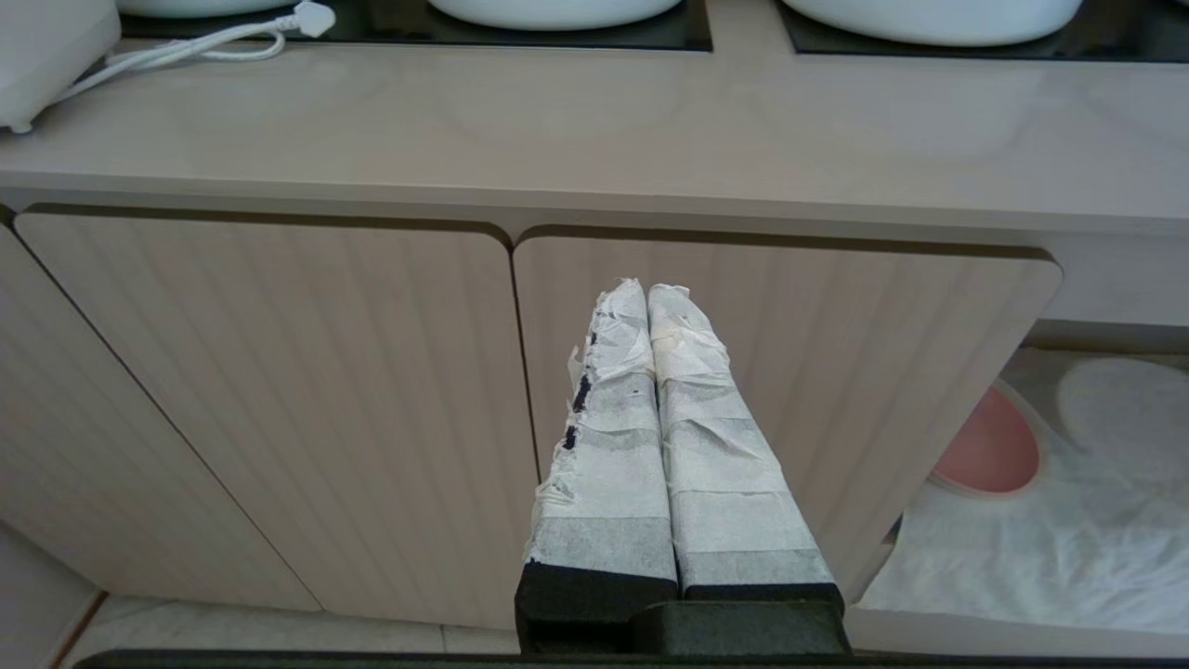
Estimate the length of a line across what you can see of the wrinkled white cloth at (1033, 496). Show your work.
Physical size ~ 39.6 cm
Edge pixels: (1022, 623), (1046, 351)
Apparent size = sqrt((1046 - 1022)**2 + (623 - 351)**2) = 273 px
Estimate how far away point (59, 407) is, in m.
0.67
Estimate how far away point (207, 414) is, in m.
0.65
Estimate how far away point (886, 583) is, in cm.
81.6
